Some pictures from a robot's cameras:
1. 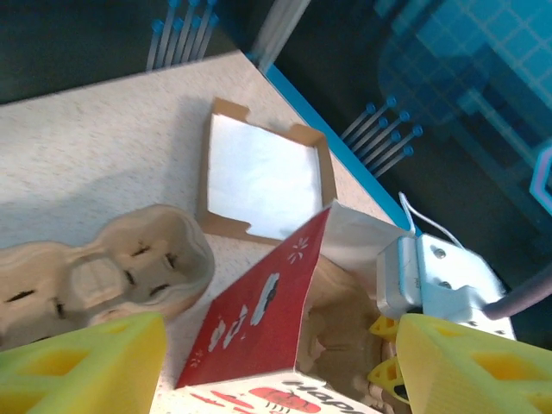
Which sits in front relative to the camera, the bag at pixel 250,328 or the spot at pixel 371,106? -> For the bag at pixel 250,328 versus the spot at pixel 371,106, closer to the camera is the bag at pixel 250,328.
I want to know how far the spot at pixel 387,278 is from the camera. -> Looking through the camera, the spot at pixel 387,278 is about 181 millimeters away.
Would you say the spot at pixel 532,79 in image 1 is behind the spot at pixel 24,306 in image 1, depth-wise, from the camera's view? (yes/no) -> Yes.
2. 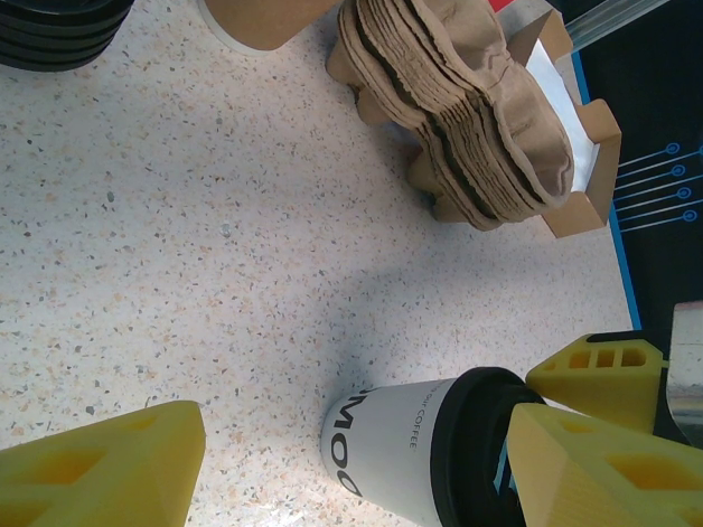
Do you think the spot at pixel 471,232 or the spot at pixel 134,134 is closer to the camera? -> Between the spot at pixel 471,232 and the spot at pixel 134,134, the one that comes first in depth is the spot at pixel 134,134.
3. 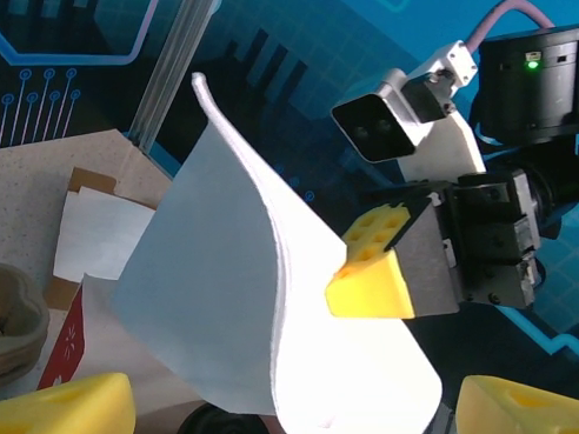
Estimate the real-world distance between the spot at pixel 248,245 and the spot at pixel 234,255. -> The segment joining the spot at pixel 248,245 and the spot at pixel 234,255 has a length of 10 millimeters.
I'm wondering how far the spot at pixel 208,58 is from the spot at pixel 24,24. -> The straight-line distance between the spot at pixel 24,24 and the spot at pixel 208,58 is 307 millimeters.
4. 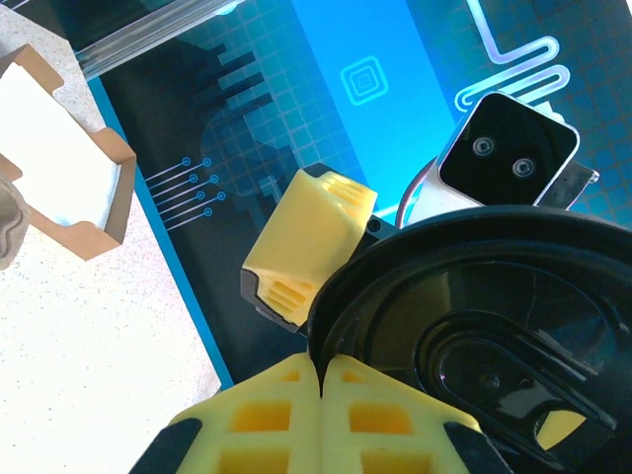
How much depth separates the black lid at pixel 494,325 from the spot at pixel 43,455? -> Along the optical axis, the spot at pixel 43,455 lies beyond the black lid at pixel 494,325 by 278 millimeters.
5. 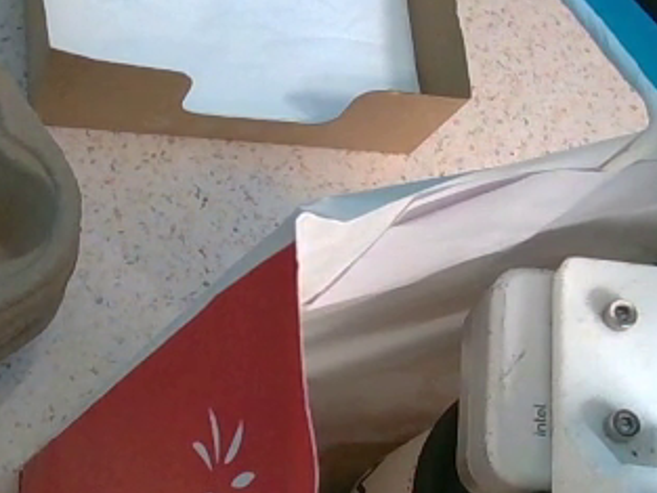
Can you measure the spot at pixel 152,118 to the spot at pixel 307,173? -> The spot at pixel 152,118 and the spot at pixel 307,173 sit about 88 millimeters from each other.
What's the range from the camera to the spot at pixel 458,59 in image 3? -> The distance between the lens and the spot at pixel 458,59 in image 3 is 228 millimeters.
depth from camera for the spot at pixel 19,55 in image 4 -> The scene depth at the spot at pixel 19,55 in image 4 is 494 millimeters.
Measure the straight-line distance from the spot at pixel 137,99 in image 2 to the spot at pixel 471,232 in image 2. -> The estimated distance from the spot at pixel 471,232 in image 2 to the spot at pixel 137,99 in image 2 is 310 millimeters.
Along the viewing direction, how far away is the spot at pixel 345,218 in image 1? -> The spot at pixel 345,218 in image 1 is at a depth of 223 millimeters.
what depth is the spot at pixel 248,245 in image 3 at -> The spot at pixel 248,245 in image 3 is at a depth of 173 millimeters.
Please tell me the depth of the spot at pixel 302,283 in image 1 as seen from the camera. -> The estimated depth of the spot at pixel 302,283 in image 1 from the camera is 191 millimeters.
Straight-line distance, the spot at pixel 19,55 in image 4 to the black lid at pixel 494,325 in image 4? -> Measured in 3D, the distance from the spot at pixel 19,55 in image 4 to the black lid at pixel 494,325 in image 4 is 641 millimeters.
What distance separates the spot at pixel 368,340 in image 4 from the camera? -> The distance from the camera to the spot at pixel 368,340 in image 4 is 95 millimeters.
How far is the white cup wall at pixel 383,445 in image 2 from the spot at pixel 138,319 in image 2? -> Straight-line distance, the white cup wall at pixel 383,445 in image 2 to the spot at pixel 138,319 in image 2: 140 millimeters.
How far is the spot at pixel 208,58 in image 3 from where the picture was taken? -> From the lens, the spot at pixel 208,58 in image 3 is about 814 millimeters away.
